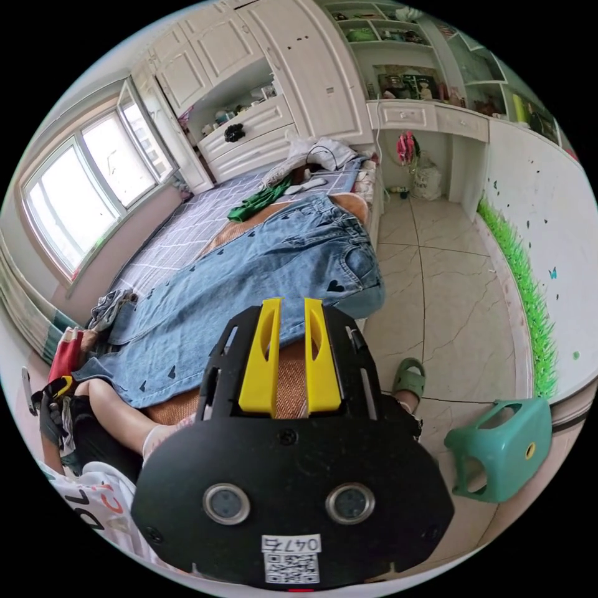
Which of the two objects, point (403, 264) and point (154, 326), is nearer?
point (154, 326)

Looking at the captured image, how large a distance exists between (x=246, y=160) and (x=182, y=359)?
175.2cm

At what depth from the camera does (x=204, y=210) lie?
4.046ft

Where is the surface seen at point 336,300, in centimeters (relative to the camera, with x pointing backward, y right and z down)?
(-34.4, 6.8, -0.7)

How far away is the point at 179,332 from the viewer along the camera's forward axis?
17.19 inches

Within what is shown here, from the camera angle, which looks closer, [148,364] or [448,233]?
[148,364]

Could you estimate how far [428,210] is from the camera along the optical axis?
4.266 ft

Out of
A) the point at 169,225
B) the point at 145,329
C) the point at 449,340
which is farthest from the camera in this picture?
the point at 169,225

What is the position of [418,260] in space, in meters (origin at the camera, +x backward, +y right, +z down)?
(-1.027, 0.801, -0.301)

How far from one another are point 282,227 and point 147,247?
1.73m

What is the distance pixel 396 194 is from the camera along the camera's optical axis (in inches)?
61.76

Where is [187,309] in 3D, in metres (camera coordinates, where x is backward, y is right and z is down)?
(-0.463, -0.343, 0.018)

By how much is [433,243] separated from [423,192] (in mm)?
810

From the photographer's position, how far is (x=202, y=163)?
4.452ft

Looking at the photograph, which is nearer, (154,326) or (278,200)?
(154,326)

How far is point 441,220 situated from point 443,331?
3.689ft

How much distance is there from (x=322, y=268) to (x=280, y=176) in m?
0.84

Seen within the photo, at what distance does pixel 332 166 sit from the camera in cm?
88.2

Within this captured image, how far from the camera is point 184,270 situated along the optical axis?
66.8 cm

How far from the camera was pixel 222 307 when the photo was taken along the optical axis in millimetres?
434

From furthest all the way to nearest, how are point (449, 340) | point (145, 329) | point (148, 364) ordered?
point (449, 340) > point (145, 329) > point (148, 364)

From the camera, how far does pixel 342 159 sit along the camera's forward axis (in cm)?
87.4

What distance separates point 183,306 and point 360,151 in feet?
4.75
